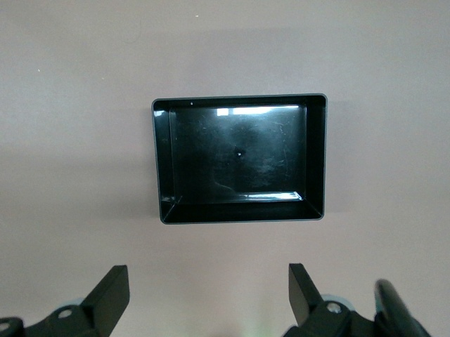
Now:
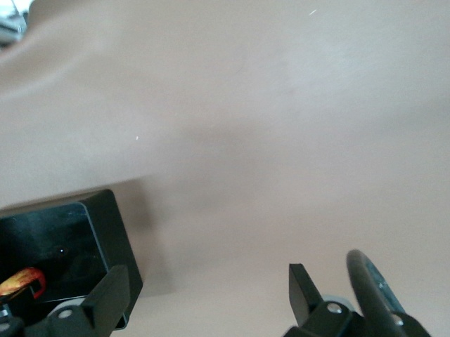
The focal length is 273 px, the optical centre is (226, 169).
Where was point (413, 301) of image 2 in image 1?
[230, 260]
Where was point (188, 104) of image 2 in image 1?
[88, 54]
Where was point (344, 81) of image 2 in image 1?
[209, 71]
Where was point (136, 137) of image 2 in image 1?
[39, 68]
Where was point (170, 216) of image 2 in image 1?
[51, 142]
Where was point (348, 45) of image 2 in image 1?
[217, 45]
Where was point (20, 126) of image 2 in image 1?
out of view
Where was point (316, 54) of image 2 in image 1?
[193, 44]
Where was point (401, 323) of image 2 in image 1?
on the gripper
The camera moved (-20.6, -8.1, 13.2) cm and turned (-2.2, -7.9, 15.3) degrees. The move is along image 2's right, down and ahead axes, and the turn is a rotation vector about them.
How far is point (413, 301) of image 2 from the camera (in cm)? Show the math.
In image 1: (230, 260)
Lens distortion: small
With the camera's turn undone = (230, 260) rotated by (2.2, 7.9, -15.3) degrees = (290, 241)
Shift in x = 290 - 413 = -123 px
Pixels from centre = 290 - 226 = 64 px
Depth = (focal length * move right - pixels from centre * move ahead) / shift = (273 * (-20.6) - 64 * 13.2) / (-123) = (-5623.8 - 844.8) / (-123) = -6468.6 / (-123) = 52.6 cm
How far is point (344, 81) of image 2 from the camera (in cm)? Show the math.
In image 1: (209, 71)
Lens distortion: small
With the camera's turn undone = (209, 71) rotated by (2.2, 7.9, -15.3) degrees = (219, 63)
Shift in x = 219 - 344 = -125 px
Pixels from centre = 219 - 226 = -7 px
Depth = (focal length * move right - pixels from centre * move ahead) / shift = (273 * (-20.6) - (-7) * 13.2) / (-125) = (-5623.8 - (-92.4)) / (-125) = -5531.4 / (-125) = 44.3 cm
